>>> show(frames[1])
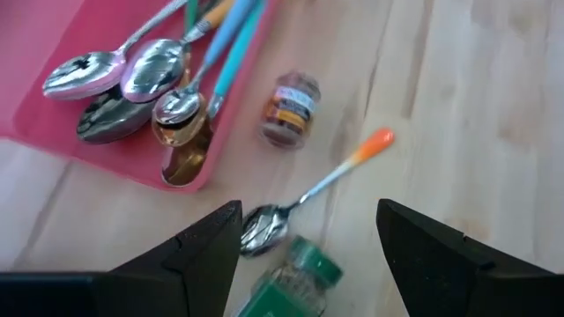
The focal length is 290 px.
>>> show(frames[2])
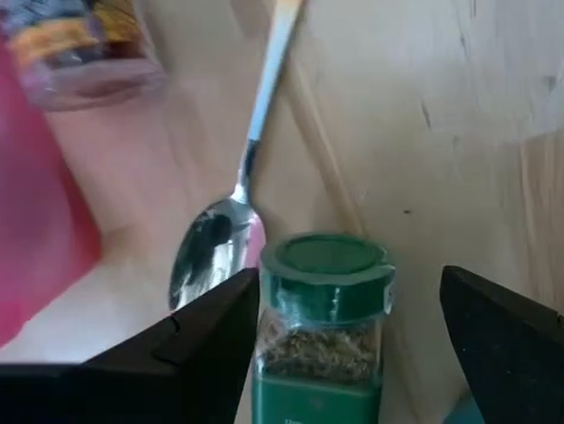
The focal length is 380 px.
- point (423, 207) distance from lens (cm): 13.5
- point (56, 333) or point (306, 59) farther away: point (56, 333)
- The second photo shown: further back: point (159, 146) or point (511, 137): point (159, 146)
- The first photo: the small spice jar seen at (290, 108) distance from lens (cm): 21.4
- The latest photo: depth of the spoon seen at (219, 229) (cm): 14.2
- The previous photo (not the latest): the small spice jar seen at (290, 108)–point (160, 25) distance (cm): 15.4
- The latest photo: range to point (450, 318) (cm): 9.5
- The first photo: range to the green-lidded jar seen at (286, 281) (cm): 18.5
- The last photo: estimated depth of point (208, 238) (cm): 14.2
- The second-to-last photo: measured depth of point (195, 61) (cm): 25.5
